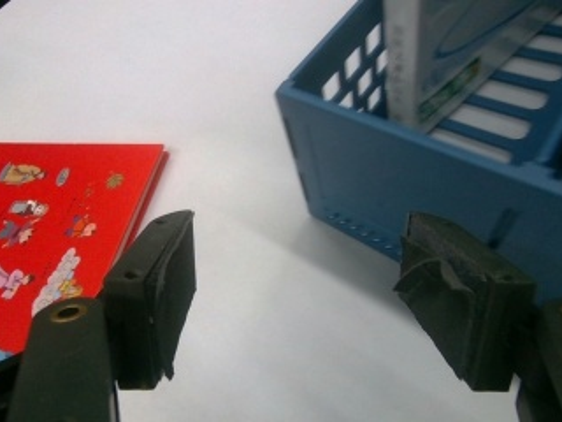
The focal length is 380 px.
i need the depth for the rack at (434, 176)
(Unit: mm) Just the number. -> 121
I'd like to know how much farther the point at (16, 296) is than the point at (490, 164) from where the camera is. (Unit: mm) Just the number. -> 107
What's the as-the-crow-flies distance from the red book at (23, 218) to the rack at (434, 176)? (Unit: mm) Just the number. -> 251
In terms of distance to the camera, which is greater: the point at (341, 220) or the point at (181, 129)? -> point at (181, 129)
